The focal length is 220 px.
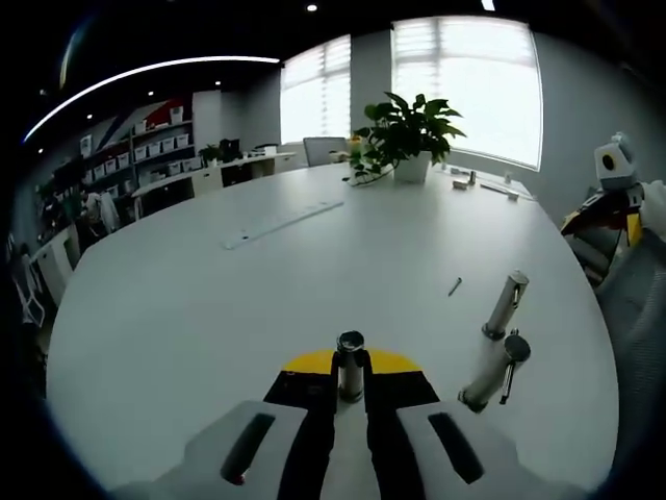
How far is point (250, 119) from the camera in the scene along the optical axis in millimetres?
4107

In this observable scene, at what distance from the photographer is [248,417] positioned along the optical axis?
0.170ft

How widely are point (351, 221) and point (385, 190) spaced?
0.298m

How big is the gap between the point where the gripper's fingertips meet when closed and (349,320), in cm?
8.3

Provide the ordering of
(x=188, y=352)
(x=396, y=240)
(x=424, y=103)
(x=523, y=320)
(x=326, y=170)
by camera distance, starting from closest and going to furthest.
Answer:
(x=188, y=352) → (x=523, y=320) → (x=396, y=240) → (x=424, y=103) → (x=326, y=170)

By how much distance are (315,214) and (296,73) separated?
4179 millimetres

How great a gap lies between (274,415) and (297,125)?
4.183 m

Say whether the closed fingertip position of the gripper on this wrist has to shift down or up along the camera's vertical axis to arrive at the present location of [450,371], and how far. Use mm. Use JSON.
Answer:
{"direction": "down", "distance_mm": 34}

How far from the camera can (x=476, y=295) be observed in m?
0.223

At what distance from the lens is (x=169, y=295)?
0.700 feet

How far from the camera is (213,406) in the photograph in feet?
0.363

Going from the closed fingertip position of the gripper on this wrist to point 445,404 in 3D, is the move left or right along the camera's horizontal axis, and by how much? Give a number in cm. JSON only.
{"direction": "right", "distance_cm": 3.1}

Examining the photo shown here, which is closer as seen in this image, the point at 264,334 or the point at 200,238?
the point at 264,334

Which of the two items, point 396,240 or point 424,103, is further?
point 424,103

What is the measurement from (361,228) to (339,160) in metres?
1.309

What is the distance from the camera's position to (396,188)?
2.267 feet

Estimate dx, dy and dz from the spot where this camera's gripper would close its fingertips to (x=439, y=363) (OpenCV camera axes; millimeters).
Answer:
(70, 29, 36)

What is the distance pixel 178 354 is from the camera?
144mm

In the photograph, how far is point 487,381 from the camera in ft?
0.315

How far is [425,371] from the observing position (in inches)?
5.80

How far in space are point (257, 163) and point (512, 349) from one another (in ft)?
11.989

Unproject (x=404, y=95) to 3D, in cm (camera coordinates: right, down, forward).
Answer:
(66.6, -189.1, 206.6)

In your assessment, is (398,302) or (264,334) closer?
(264,334)

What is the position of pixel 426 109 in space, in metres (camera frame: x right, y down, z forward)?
(0.290, -0.538, 0.657)

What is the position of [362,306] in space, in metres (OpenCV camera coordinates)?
(0.014, 0.052, 0.215)

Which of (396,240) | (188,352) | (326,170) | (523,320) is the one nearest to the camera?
(188,352)

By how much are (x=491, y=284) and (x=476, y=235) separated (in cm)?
16.0
